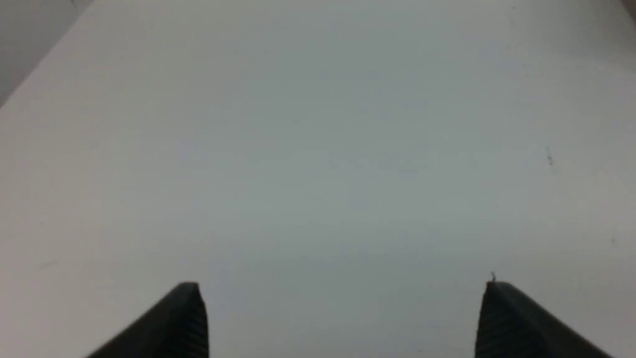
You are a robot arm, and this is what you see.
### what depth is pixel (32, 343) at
277 millimetres

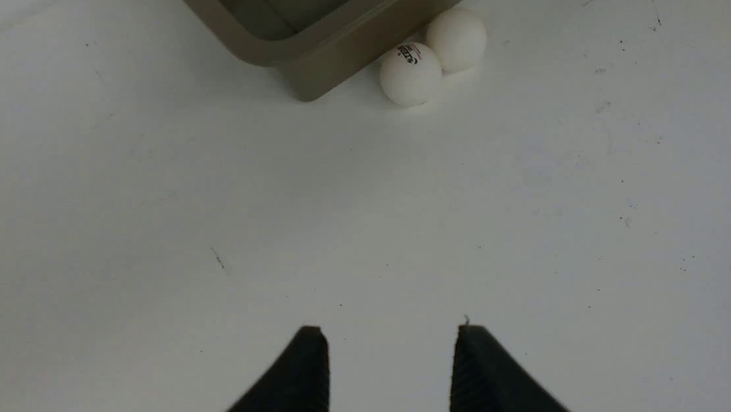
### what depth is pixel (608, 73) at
401 millimetres

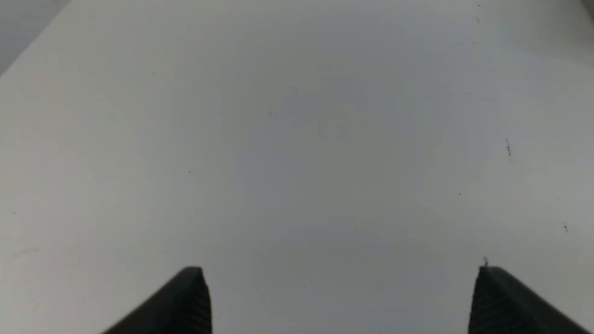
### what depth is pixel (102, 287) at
292 millimetres

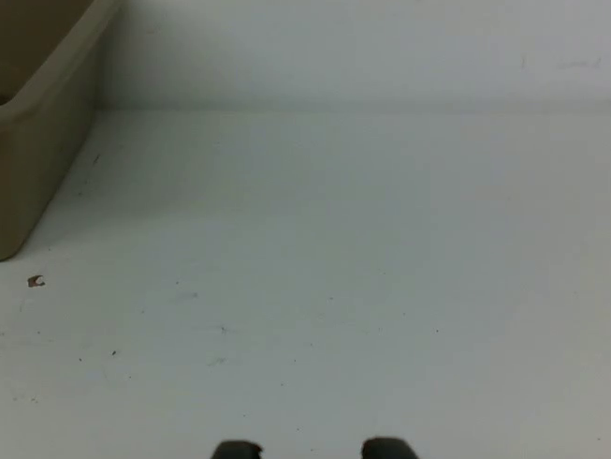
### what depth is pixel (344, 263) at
441 millimetres

